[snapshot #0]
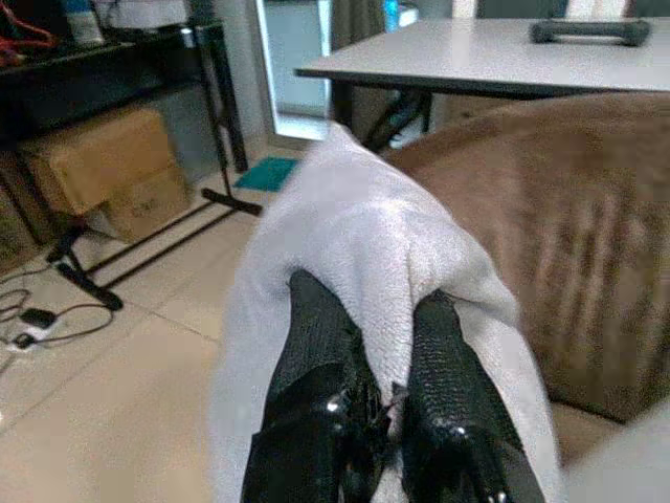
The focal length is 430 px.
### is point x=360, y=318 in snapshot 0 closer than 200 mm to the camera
yes

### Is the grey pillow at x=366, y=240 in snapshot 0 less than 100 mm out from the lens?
yes

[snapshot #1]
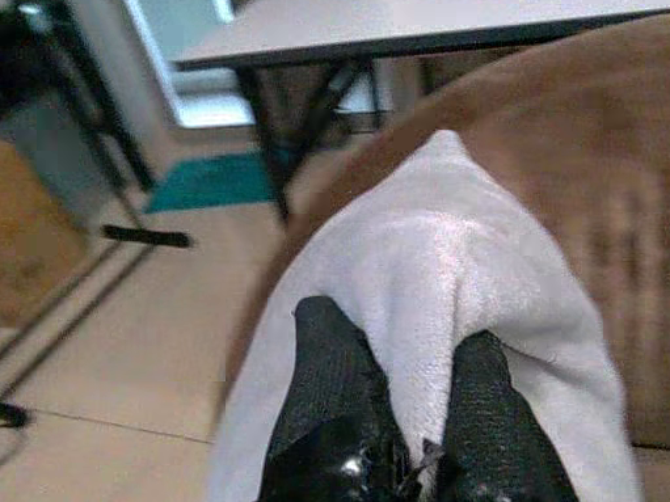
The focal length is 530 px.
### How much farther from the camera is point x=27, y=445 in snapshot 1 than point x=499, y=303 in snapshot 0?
1009 mm

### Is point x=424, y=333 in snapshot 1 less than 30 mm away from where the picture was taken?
no

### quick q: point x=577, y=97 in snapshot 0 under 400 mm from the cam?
no

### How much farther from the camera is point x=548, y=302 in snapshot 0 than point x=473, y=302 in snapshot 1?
416 mm

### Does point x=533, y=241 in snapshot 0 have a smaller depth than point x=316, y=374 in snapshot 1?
no

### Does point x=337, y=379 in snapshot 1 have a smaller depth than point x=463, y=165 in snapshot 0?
yes

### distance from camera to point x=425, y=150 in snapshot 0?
about 495 mm

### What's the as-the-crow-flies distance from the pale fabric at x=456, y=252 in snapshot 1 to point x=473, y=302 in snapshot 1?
about 8 mm

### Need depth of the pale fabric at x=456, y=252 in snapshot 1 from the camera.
about 73 mm

